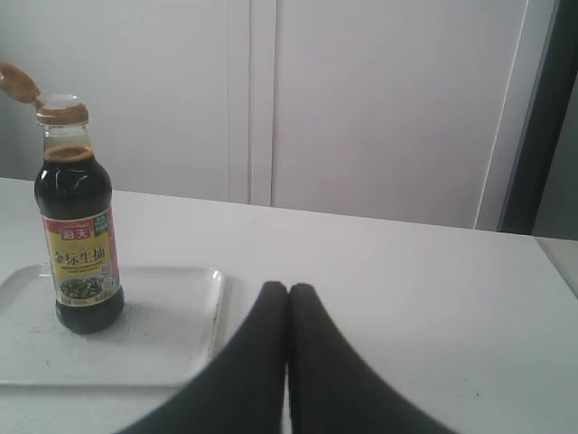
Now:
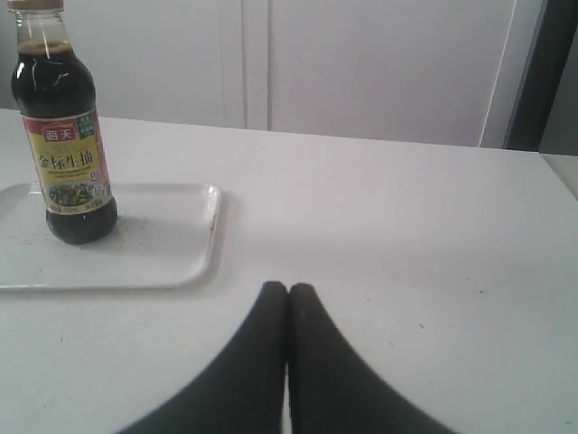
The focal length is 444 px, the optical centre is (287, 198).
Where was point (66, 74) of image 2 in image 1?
[85, 177]
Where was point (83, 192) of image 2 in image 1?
[93, 285]
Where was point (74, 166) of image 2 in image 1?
[87, 262]
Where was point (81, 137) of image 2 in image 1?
[96, 235]
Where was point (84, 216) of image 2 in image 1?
[92, 308]
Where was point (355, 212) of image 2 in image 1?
[355, 302]
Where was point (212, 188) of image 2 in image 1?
[216, 273]
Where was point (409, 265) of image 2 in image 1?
[408, 363]
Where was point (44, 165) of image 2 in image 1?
[59, 260]
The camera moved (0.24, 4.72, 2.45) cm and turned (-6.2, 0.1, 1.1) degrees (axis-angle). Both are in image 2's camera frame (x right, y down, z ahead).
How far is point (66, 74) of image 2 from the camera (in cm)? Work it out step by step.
Match in image 1: (85, 177)
Lens distortion: small
Without the rotation = (85, 177) rotated by (6.2, -0.1, -1.1) degrees = (81, 132)
Parallax in y = 132 - 74 = 58 px
Pixels from centre = 132 - 198 = -66 px
Depth = (focal length * move down - pixels from centre * move ahead) / parallax = (444 * 4.72 - (-66) * 2.45) / 58 = (2095.68 - (-161.7)) / 58 = 2257.38 / 58 = 38.9 cm
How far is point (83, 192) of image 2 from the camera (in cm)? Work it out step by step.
Match in image 1: (93, 285)
Lens distortion: small
Without the rotation = (93, 285) rotated by (6.2, -0.1, -1.1) degrees = (96, 240)
Parallax in y = 240 - 192 = 48 px
Pixels from centre = 240 - 198 = 42 px
Depth = (focal length * move down - pixels from centre * move ahead) / parallax = (444 * 4.72 - 42 * 2.45) / 48 = (2095.68 - 102.9) / 48 = 1992.78 / 48 = 41.5 cm
